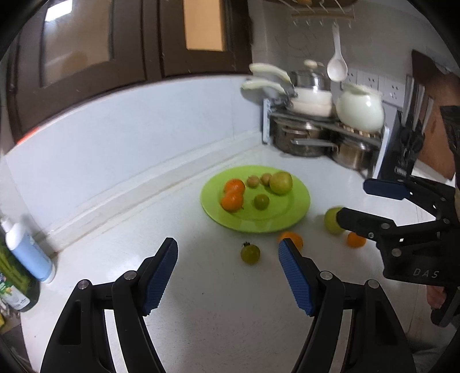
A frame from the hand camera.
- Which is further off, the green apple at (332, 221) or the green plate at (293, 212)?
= green plate
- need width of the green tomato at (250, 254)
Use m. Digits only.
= 0.029
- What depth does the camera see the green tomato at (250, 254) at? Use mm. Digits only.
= 229
